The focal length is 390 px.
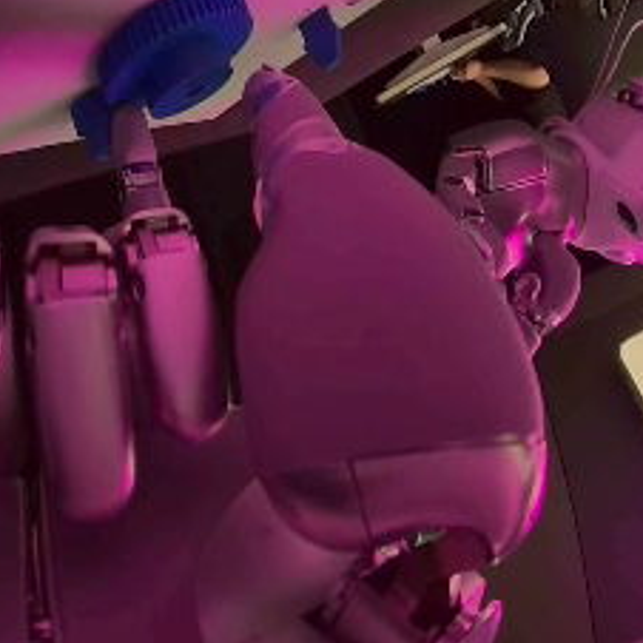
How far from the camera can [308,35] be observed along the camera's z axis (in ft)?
0.581

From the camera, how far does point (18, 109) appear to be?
0.318 feet

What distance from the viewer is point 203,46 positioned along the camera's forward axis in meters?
0.109

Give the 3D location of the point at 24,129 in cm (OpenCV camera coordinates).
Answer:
(-11.8, -5.6, 11.3)

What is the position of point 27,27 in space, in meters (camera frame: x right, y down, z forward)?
(-0.075, -0.057, 0.065)

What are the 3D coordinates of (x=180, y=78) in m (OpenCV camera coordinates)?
(-0.046, -0.064, 0.109)

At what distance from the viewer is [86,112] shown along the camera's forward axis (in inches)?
4.62

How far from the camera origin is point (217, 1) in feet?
0.327

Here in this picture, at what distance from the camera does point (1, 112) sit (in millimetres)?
91

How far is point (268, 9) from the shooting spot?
0.468 ft

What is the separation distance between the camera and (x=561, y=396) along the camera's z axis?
2197mm

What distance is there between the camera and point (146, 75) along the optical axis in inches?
4.29
